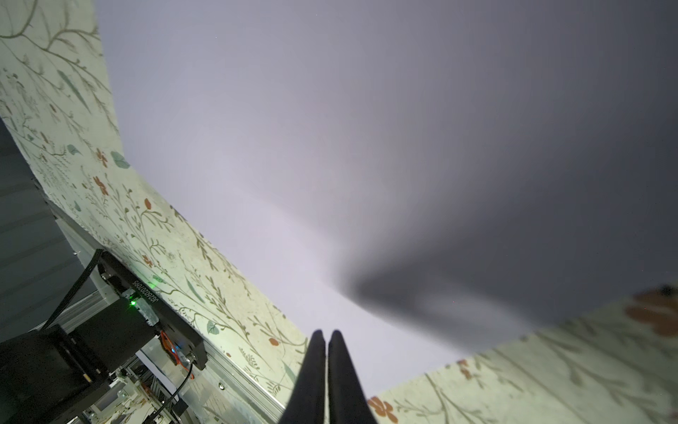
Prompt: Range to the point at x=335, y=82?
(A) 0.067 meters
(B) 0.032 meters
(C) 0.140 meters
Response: A

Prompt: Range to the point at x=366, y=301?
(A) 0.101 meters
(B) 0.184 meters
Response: A

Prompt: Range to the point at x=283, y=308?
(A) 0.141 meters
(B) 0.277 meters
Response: A

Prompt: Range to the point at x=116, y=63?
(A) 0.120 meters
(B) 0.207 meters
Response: A

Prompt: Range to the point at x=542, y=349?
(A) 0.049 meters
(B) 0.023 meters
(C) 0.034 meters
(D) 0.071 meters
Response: D

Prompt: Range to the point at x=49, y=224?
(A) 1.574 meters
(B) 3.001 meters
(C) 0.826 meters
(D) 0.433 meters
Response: D

